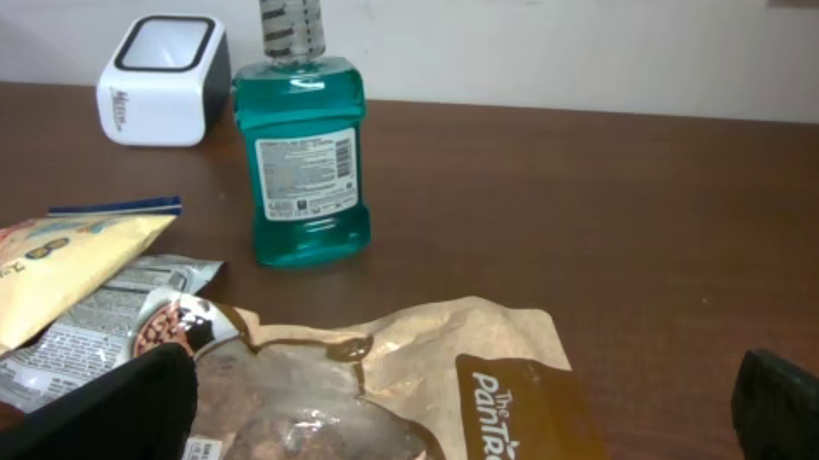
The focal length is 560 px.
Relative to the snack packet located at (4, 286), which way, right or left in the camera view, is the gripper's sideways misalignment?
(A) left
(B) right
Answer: (B) right
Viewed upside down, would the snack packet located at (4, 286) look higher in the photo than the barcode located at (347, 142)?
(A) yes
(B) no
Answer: (A) yes
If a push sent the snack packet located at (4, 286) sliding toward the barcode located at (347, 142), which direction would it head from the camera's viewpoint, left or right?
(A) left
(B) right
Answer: (B) right
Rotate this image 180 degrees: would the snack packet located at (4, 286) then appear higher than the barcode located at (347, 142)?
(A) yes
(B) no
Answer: (A) yes
